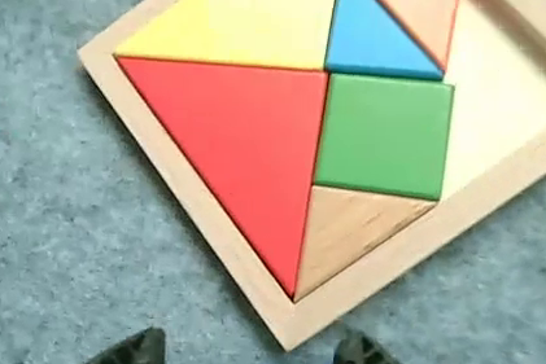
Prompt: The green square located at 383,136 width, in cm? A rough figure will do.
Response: 3 cm or so.

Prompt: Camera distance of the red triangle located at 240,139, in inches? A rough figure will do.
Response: Maybe 7 in.

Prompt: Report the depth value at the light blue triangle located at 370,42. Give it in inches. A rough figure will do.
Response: The light blue triangle located at 370,42 sits about 7 in away.

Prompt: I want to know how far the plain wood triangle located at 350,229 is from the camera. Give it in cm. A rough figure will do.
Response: Close to 16 cm.

